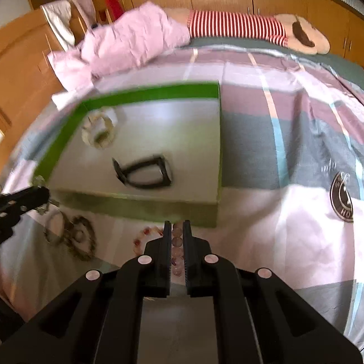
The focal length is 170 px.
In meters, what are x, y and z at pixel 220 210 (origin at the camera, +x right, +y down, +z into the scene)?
(0.047, 0.034, 0.204)

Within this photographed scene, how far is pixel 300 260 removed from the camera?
15.2cm

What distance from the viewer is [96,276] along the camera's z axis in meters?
0.063

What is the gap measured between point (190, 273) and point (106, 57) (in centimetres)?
63.1

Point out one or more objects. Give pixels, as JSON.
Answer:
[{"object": "pink bead bracelet", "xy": [177, 244]}]

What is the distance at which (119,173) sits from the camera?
9.26 inches

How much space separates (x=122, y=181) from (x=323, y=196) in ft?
0.944

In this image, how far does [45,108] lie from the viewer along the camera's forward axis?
0.461 m

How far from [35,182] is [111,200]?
96 mm

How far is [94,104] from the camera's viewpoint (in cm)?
29.1

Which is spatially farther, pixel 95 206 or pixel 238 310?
pixel 95 206

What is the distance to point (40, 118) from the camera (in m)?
0.442

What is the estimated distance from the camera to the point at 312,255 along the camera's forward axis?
0.494 ft

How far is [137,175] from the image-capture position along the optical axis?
0.247m

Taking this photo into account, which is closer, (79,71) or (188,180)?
(188,180)

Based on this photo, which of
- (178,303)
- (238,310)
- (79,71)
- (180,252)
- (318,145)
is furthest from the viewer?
(79,71)

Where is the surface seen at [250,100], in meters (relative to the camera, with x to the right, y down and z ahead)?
(0.142, -0.167, 0.307)

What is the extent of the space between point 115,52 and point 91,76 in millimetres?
133
